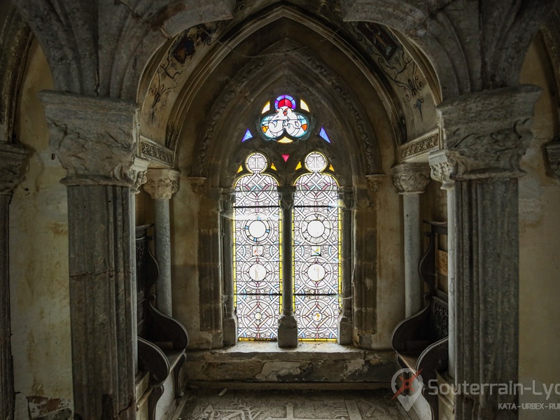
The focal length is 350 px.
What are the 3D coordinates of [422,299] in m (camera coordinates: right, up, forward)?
(1.75, -1.10, 4.42)

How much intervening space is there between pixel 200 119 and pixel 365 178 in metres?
2.27

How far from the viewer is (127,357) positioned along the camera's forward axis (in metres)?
2.07

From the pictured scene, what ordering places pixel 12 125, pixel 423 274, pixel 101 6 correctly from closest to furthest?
pixel 101 6 < pixel 12 125 < pixel 423 274

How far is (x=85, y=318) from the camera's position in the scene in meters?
1.99

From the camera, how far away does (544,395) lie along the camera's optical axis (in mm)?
2732

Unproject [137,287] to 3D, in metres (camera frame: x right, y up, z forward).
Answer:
(-1.70, -0.92, 4.15)

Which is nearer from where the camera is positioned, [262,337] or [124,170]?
[124,170]

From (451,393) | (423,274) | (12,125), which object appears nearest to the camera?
(12,125)

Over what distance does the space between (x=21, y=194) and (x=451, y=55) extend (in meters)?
3.13

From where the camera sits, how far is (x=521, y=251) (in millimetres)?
2780

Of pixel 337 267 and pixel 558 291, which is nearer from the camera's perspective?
pixel 558 291

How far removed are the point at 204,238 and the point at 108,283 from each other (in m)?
2.61

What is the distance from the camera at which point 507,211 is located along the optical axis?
198cm

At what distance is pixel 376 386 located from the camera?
462 cm

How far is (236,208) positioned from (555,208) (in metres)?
3.47

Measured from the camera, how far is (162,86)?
3.70m

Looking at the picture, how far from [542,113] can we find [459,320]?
179 cm

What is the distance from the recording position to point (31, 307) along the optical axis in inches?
105

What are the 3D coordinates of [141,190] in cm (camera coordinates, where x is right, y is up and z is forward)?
(-175, 24, 441)

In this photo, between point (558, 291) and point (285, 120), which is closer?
point (558, 291)

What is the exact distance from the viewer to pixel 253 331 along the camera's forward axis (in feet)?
16.3

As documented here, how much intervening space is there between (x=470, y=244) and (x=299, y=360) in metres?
3.26
